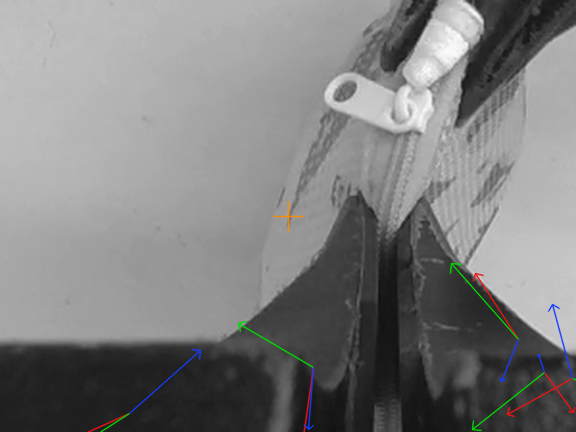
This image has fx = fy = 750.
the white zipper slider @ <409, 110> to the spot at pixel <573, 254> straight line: 12.3 inches
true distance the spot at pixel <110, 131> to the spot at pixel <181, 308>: 4.4 inches
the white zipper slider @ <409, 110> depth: 5.2 inches
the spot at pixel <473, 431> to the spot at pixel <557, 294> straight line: 15.7 inches
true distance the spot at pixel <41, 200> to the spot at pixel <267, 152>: 5.1 inches
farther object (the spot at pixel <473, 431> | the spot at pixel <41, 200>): the spot at pixel <41, 200>
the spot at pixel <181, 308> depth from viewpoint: 16.8 inches
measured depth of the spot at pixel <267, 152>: 17.3 inches
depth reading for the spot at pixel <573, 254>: 16.2 inches
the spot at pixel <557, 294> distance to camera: 16.0 inches
